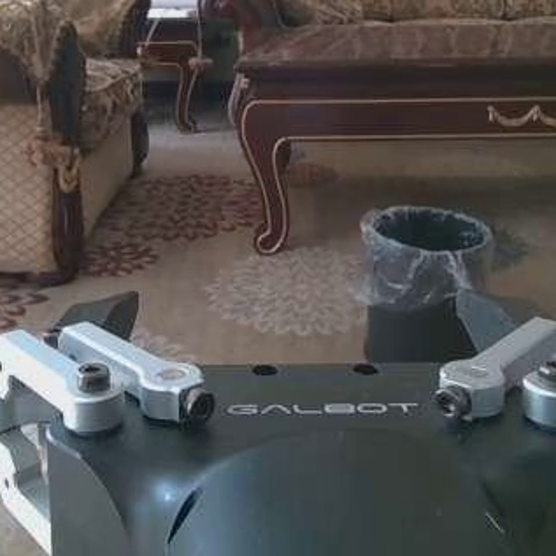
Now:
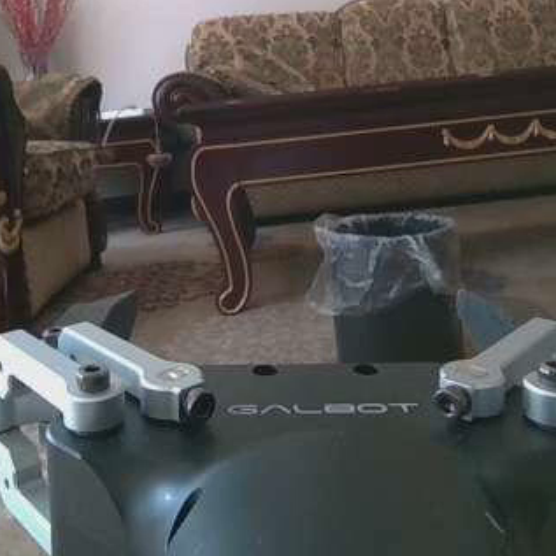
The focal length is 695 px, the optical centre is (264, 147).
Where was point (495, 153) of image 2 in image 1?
[538, 133]
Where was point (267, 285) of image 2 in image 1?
[301, 220]
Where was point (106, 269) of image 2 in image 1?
[147, 175]
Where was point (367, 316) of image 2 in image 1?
[400, 311]
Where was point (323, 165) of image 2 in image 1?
[369, 128]
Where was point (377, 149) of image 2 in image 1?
[423, 118]
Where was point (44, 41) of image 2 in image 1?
out of view
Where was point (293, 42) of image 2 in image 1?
out of view
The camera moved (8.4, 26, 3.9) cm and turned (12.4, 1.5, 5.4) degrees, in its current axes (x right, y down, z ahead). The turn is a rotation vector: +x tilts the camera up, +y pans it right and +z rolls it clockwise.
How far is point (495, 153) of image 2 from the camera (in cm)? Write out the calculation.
In image 1: (538, 133)
Lens distortion: small
Without the rotation = (538, 133) rotated by (-12.4, -1.5, -5.4) degrees = (526, 259)
Shift in y = 259 - 153 = 106 px
Pixels from centre = 259 - 147 = 112 px
Depth = (focal length × move down - pixels from centre × move ahead) / shift = (695 × 26 - 112 × 3.9) / 106 = (18070 - 436.8) / 106 = 17633.2 / 106 = 166.4 cm
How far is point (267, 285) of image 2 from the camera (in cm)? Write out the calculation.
In image 1: (301, 220)
Lens distortion: small
Without the rotation = (301, 220) rotated by (-12.4, -1.5, -5.4) degrees = (298, 375)
Shift in y = 375 - 285 = 90 px
Pixels from centre = 375 - 147 = 228 px
Depth = (focal length × move down - pixels from centre × move ahead) / shift = (695 × 26 - 228 × 3.9) / 90 = (18070 - 889.2) / 90 = 17180.8 / 90 = 190.9 cm
